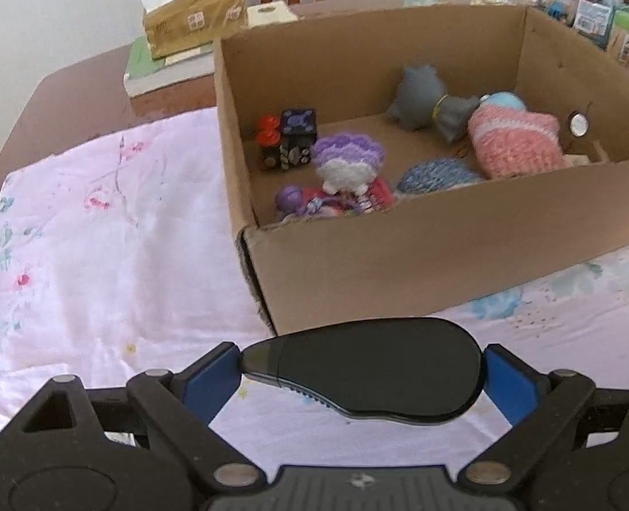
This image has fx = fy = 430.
> which is deeper the point at (239, 364) or the point at (607, 324)
The point at (607, 324).
> Farther one, the point at (264, 104) or the point at (359, 264)?
The point at (264, 104).
> The point at (229, 490) or the point at (38, 154): which one is nearer the camera?
The point at (229, 490).
> If you measured straight from the point at (429, 281) to the point at (239, 364) with a ruler, what would you get?
11.3 cm.
> What's the length of the vector from the point at (607, 324) to the point at (229, 490)?
26.3 cm.
> What's the camera depth reading for the point at (429, 281)?
21.3 cm.
> How far does the point at (264, 104) sit from the point at (359, 264)?
21.4 cm.
